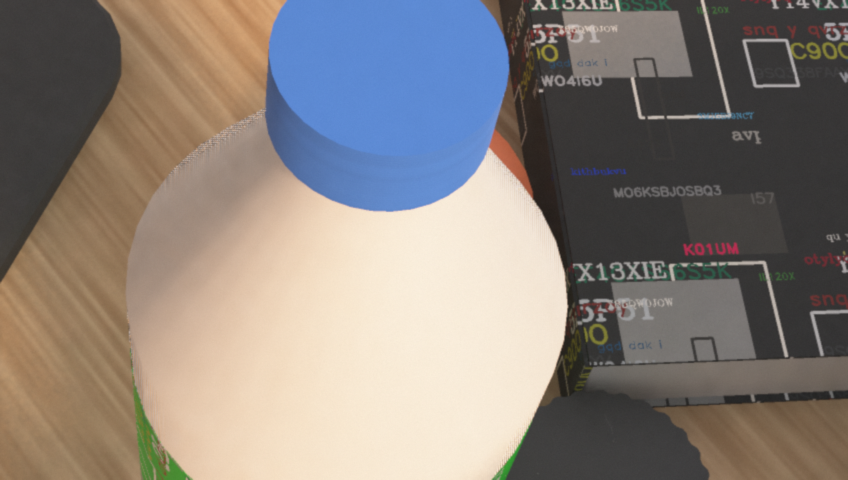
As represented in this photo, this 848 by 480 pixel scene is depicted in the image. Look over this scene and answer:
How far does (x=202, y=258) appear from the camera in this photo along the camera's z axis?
0.224 metres

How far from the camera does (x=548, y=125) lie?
40.3cm

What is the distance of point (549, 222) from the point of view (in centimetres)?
40.1

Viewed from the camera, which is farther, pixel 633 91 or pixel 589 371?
pixel 633 91

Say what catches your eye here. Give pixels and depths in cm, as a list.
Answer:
- bottle (348,265): 20.9 cm

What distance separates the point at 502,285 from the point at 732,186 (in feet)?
0.617

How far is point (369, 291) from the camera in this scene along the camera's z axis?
0.694ft

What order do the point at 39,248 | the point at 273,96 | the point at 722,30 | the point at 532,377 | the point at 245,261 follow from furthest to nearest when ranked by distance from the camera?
the point at 722,30 → the point at 39,248 → the point at 532,377 → the point at 245,261 → the point at 273,96

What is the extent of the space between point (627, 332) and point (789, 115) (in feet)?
0.270

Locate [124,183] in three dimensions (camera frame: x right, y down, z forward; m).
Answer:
(-0.078, -0.015, 0.410)

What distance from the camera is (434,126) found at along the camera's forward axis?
0.191m

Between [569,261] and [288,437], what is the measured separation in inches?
6.68

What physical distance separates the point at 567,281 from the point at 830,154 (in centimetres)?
8.1

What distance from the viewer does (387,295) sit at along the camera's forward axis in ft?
0.696

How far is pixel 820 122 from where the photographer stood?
0.413 meters

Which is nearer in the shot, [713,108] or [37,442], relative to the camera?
[37,442]

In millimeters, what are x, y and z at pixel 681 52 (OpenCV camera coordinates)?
(69, -50, 419)

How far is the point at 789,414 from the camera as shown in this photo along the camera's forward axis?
1.312 feet
